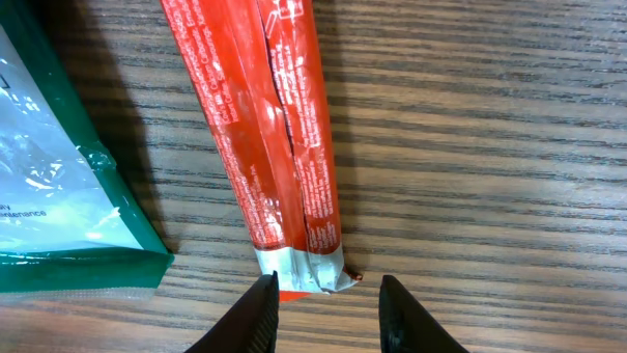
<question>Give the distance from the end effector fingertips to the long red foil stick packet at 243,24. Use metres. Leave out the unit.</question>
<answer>0.071</answer>
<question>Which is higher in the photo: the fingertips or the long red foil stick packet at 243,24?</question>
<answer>the long red foil stick packet at 243,24</answer>
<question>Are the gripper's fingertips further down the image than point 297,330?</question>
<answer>no</answer>
